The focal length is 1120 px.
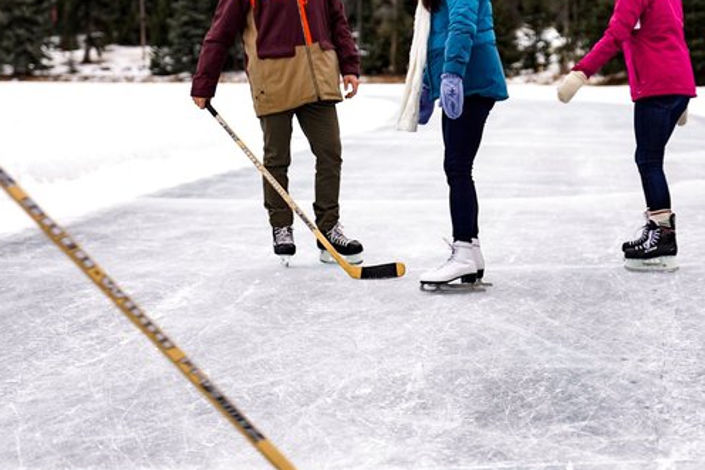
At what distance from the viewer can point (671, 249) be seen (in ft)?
21.1

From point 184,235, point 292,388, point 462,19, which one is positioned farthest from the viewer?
point 184,235

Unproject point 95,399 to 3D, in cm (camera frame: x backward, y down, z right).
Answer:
(-420, 60, -93)

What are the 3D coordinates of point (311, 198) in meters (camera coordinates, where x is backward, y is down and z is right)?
(-9.66, -0.32, -0.34)

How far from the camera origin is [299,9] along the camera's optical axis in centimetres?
660

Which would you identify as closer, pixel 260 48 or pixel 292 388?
pixel 292 388

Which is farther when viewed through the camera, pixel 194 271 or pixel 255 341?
pixel 194 271

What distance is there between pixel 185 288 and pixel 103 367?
150 cm

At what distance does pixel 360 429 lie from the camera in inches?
149

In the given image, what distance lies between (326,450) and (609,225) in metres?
5.01

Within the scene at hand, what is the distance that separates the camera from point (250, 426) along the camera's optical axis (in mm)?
2873

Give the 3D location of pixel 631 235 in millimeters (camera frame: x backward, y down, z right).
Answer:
(-7668, 0, 1934)

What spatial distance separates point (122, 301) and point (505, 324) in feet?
8.53

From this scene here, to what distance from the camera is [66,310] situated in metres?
5.68

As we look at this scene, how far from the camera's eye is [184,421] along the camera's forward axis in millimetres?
3935

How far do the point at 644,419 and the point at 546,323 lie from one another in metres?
1.47

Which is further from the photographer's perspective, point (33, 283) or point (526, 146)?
point (526, 146)

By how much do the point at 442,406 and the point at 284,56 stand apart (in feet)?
10.4

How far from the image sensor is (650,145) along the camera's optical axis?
21.3ft

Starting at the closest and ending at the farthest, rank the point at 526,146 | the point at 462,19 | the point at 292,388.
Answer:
the point at 292,388 → the point at 462,19 → the point at 526,146

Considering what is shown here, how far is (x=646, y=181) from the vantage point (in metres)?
6.56

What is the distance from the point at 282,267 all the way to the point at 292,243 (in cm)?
20

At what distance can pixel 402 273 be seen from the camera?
6393 millimetres
